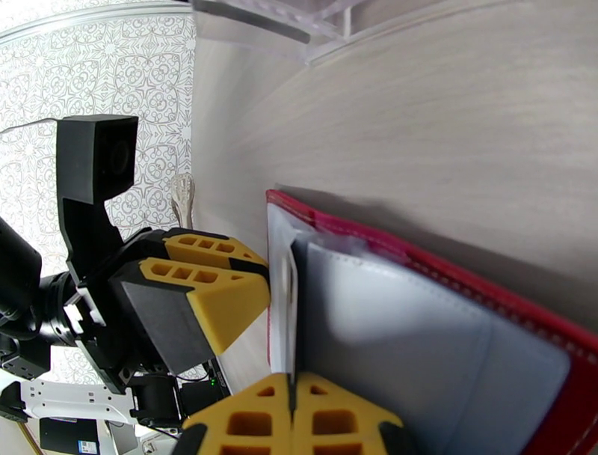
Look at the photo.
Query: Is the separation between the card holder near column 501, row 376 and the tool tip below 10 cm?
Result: yes
